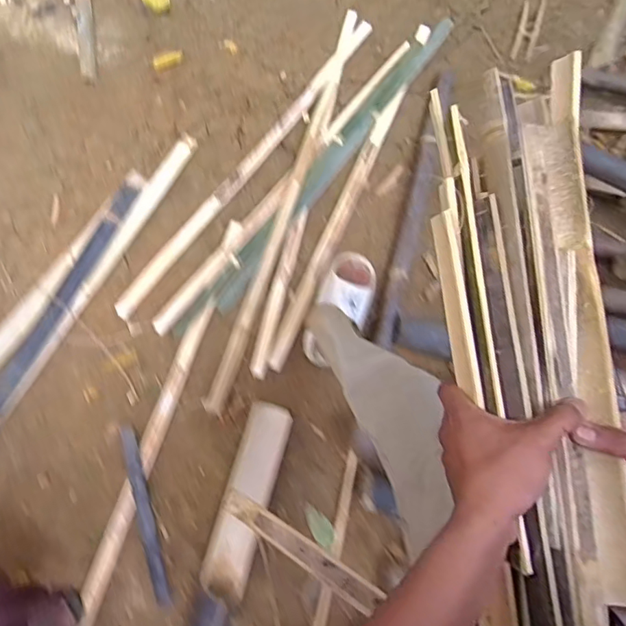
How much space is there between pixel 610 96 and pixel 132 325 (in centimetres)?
138.3

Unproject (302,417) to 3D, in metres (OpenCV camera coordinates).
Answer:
(-0.041, 0.245, 1.255)

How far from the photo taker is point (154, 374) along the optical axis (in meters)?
1.207

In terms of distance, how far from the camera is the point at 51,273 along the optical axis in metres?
1.178

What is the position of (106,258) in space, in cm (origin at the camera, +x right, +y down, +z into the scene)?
(-53.3, -14.1, 120.3)

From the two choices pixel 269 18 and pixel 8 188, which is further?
pixel 269 18

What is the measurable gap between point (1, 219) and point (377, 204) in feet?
3.233

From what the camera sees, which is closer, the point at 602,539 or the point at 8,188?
the point at 602,539

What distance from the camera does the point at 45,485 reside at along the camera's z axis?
1.176 metres

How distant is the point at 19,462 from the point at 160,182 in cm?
78.9

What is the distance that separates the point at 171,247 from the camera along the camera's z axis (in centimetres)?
123.4

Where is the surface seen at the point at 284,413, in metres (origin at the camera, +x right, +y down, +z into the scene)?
(-0.076, 0.221, 1.162)

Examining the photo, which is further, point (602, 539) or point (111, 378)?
point (111, 378)

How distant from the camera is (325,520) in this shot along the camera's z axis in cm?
122.4

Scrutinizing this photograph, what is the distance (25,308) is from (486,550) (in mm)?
1157

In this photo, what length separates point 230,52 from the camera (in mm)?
1331

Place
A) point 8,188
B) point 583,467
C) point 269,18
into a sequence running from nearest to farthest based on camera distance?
point 583,467 < point 8,188 < point 269,18

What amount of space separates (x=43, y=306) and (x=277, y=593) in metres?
0.874

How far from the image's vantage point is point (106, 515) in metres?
1.191

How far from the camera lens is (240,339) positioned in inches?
48.48

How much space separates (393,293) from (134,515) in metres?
0.812

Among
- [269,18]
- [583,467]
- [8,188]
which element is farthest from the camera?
[269,18]

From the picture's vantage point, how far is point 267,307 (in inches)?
48.95
